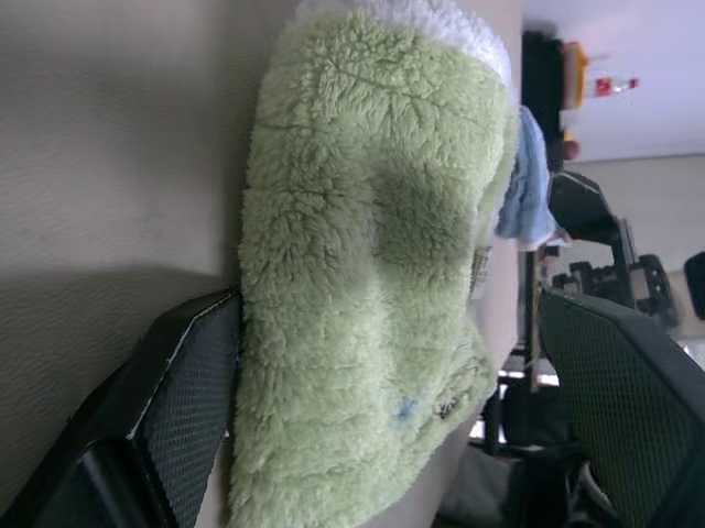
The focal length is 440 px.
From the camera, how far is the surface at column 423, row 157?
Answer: It's roughly 0.096 m from the lens.
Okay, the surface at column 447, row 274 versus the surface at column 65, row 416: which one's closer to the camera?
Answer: Closer: the surface at column 65, row 416
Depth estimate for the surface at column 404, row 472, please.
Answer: I'd say 0.136 m.
